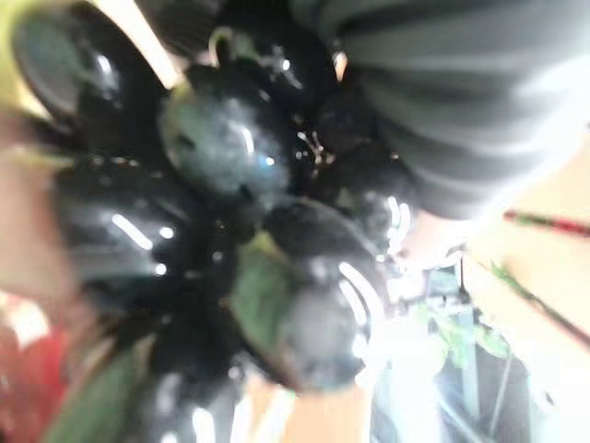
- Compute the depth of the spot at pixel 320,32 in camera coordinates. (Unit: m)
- 0.063 m.
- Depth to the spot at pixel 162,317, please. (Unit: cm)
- 6.0 cm.
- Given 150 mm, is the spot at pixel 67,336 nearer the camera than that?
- Yes.
